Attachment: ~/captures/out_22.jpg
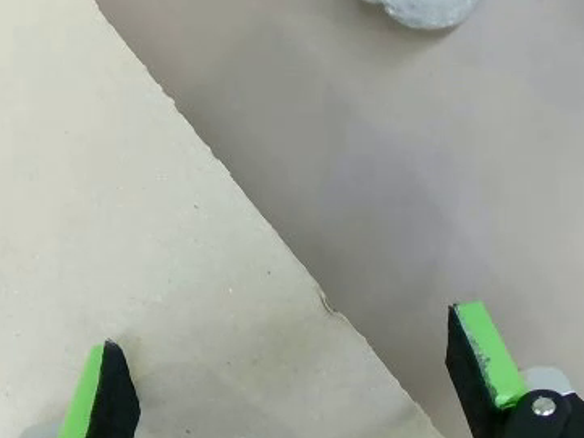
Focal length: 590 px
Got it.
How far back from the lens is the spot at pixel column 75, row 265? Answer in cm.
14.2 centimeters

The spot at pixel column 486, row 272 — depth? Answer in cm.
23.9 centimeters

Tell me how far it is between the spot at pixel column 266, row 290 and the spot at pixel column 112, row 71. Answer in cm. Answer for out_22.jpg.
6.7 centimeters

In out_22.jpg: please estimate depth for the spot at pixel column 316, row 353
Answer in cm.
13.5 centimeters

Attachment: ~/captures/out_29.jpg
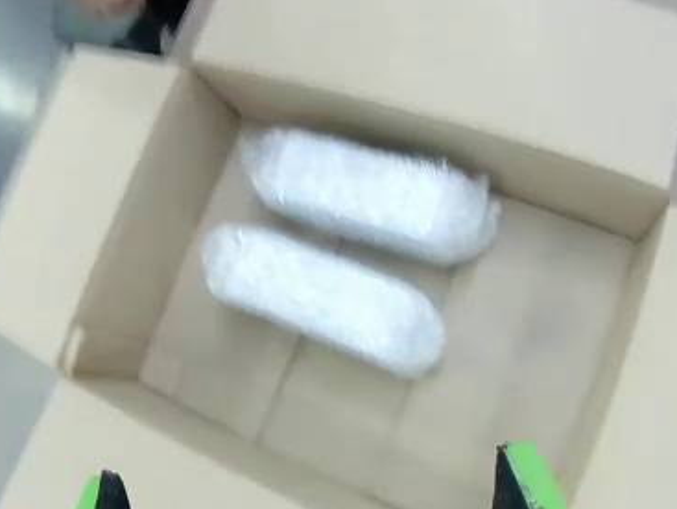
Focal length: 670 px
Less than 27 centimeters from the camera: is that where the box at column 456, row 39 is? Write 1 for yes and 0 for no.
0

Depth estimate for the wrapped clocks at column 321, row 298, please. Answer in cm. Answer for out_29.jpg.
44.0 centimeters

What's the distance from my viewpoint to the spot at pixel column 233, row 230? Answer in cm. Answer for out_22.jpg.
13.7 centimeters

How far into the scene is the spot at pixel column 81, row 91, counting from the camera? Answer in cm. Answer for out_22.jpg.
14.2 centimeters

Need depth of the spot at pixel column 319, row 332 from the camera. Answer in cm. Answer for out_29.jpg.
43.6 centimeters

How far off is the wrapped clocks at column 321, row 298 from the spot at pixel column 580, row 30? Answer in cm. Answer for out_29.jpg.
24.6 centimeters

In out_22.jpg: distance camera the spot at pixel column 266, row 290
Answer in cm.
13.6 centimeters

